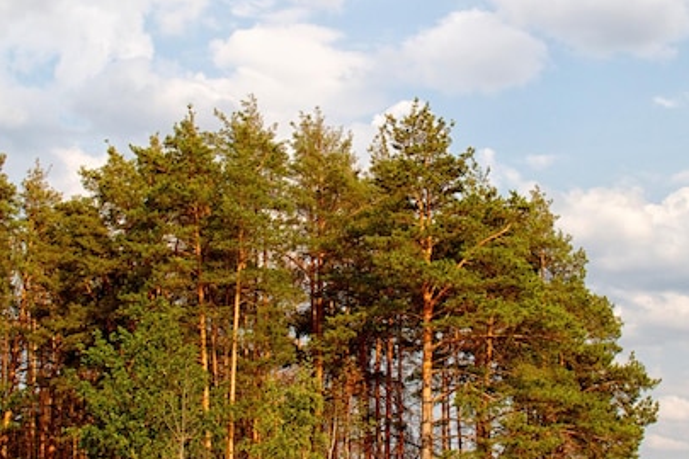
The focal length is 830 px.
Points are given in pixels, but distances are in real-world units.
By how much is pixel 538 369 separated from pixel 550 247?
9764 mm

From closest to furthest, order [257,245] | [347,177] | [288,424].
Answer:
[288,424]
[257,245]
[347,177]

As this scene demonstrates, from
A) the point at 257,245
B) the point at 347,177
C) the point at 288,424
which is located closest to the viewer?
the point at 288,424

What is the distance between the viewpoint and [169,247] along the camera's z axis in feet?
101

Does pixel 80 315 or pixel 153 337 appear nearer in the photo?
pixel 153 337

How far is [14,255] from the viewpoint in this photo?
116 feet

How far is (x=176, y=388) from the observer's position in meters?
26.9

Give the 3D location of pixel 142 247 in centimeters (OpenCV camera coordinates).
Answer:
(-717, 65, 2976)

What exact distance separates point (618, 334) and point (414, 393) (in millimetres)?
9940

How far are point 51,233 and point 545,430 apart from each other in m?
25.5

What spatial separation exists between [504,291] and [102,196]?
20273 millimetres

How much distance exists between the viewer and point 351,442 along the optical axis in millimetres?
29524

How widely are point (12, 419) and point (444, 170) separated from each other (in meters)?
22.5

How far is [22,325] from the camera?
123 ft

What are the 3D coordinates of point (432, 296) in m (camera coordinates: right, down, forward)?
(3.12, 2.37, 29.00)

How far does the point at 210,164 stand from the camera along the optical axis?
32.9m

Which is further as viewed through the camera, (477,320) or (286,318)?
(286,318)

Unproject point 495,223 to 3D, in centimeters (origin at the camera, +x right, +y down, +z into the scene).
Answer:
(562, -22, 3055)

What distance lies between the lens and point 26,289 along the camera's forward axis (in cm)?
3821

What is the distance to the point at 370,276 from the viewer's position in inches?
1239

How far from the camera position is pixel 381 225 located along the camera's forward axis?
98.8 ft

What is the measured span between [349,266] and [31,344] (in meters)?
14.9

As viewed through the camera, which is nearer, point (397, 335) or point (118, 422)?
point (118, 422)
